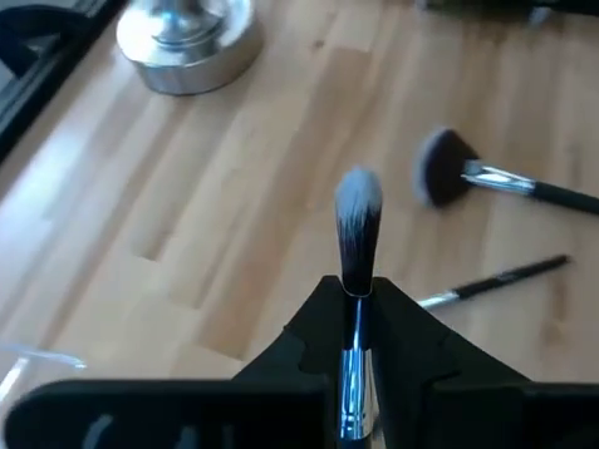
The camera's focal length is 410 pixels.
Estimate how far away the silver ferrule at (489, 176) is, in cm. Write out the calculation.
Real size ≈ 4.8 cm
Edge pixels: (464, 168), (530, 191)
Size in the image = √((530 − 464)² + (191 − 168)²) = 70 px
Depth = focal length × real size / size in the image = 410 × 4.8 / 70 = 28.1 cm
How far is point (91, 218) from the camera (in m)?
0.318
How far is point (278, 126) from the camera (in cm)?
33.7
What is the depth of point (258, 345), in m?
0.264
